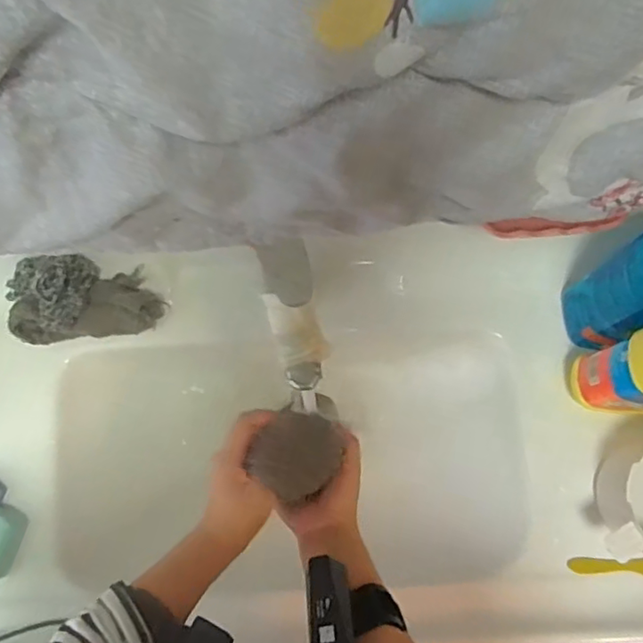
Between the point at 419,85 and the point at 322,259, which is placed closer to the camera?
the point at 419,85

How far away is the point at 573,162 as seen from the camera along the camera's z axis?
335 millimetres

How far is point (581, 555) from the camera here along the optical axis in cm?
61.9

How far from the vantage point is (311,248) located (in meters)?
0.71

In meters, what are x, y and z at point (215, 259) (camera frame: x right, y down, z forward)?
(-0.127, -0.072, 0.696)

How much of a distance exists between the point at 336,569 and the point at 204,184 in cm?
30.6

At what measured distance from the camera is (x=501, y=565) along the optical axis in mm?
643

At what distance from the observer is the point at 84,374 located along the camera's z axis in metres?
0.68

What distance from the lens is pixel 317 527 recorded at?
53.3cm

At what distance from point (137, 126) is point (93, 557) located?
554 mm

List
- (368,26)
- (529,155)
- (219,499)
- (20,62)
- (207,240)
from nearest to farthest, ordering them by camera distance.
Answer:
(368,26), (20,62), (529,155), (207,240), (219,499)

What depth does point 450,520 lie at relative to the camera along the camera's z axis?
0.67 metres

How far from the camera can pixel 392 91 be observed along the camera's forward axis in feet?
0.82

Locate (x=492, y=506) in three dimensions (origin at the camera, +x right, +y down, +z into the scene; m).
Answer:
(0.198, 0.216, 0.661)

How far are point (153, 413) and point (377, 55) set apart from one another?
57.9cm

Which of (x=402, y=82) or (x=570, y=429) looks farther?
(x=570, y=429)

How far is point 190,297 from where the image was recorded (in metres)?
0.70

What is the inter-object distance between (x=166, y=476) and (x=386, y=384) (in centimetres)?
29.4

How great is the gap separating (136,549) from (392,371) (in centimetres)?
37.3

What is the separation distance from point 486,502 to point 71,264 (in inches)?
21.09

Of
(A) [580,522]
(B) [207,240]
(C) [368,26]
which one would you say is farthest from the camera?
(A) [580,522]

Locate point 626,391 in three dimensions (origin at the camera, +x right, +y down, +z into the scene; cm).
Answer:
(28.9, 6.8, 54.7)

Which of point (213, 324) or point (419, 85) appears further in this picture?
point (213, 324)
